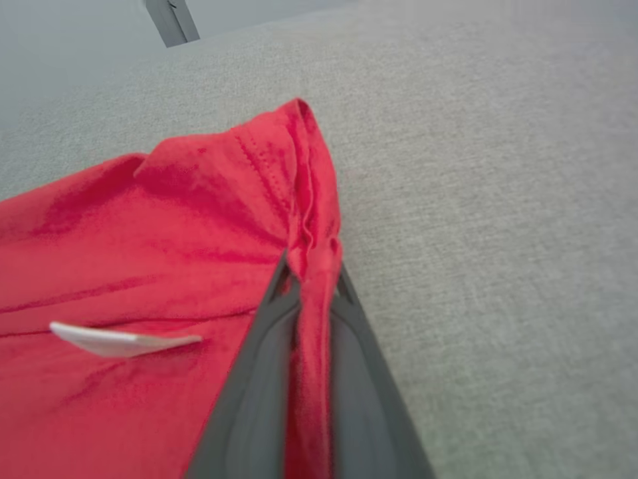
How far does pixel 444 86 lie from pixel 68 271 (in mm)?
211

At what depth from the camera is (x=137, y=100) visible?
23.0 cm

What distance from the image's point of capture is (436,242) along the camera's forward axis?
0.130m

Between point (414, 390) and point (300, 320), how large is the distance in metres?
0.049

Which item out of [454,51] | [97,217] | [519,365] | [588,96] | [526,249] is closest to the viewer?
[519,365]

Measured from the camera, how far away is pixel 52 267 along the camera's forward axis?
13.4 cm

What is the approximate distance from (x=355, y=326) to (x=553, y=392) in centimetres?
7.0

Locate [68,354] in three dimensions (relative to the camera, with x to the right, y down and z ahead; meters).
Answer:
(-0.093, 0.043, 0.117)

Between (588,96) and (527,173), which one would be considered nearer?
(527,173)

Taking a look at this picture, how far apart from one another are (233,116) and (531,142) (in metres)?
0.161

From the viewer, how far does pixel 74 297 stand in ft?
0.417

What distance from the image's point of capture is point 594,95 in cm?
16.8

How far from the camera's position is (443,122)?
169 mm

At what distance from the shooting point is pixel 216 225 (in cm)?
13.3

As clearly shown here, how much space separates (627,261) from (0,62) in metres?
0.855

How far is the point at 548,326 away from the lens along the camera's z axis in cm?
10.6

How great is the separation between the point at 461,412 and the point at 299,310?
0.060 meters

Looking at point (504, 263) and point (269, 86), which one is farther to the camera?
point (269, 86)

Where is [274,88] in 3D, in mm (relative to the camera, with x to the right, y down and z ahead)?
(-29, -99, 209)

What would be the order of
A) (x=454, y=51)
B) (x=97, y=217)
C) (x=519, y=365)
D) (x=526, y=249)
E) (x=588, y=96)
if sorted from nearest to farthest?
1. (x=519, y=365)
2. (x=526, y=249)
3. (x=97, y=217)
4. (x=588, y=96)
5. (x=454, y=51)

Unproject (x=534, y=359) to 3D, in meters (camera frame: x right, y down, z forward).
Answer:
(0.067, 0.038, 0.101)

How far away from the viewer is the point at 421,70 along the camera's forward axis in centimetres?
19.9

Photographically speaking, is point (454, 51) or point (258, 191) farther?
point (454, 51)
